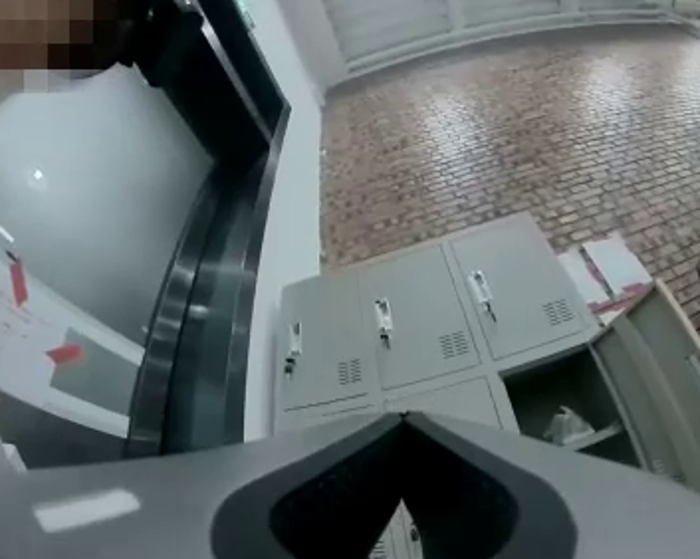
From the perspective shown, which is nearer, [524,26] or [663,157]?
[663,157]

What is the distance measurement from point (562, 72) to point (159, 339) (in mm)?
3133

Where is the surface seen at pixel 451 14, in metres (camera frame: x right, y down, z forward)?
(1.067, -3.115, 2.646)

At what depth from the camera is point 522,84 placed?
1882 mm

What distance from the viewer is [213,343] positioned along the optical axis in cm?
77.6

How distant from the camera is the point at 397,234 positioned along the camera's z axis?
151.7 cm

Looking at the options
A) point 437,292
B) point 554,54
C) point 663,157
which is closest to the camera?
point 437,292

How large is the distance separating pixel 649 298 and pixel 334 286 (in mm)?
822

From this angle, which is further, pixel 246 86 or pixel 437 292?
pixel 246 86

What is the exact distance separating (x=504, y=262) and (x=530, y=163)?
41.58 inches

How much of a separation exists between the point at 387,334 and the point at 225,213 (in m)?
0.788

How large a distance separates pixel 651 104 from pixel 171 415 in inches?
118.75

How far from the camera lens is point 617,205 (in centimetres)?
104.7

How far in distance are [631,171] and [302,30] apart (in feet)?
11.289

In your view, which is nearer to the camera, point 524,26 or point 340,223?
point 340,223

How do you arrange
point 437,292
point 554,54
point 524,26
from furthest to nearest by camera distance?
1. point 524,26
2. point 554,54
3. point 437,292

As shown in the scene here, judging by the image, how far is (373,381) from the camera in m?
0.730

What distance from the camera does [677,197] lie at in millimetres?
904

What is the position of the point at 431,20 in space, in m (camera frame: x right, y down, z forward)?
(0.860, -3.108, 2.788)

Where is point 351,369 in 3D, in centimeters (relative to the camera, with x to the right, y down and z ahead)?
(0.2, 23.6, 77.2)

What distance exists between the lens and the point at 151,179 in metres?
0.909

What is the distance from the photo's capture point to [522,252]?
74.7cm

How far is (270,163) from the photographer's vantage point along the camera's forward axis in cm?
128.8
